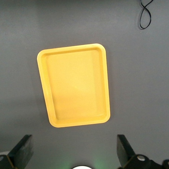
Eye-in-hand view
Do you know how wide the yellow tray located at 45,55 is (cm)? Roughly is fine. Format: JSON

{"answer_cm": 27}

